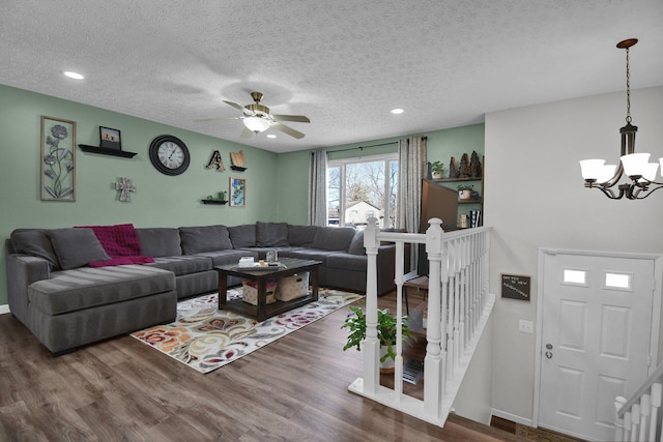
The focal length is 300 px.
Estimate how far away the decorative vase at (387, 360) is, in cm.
203.7
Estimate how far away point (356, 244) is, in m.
4.805
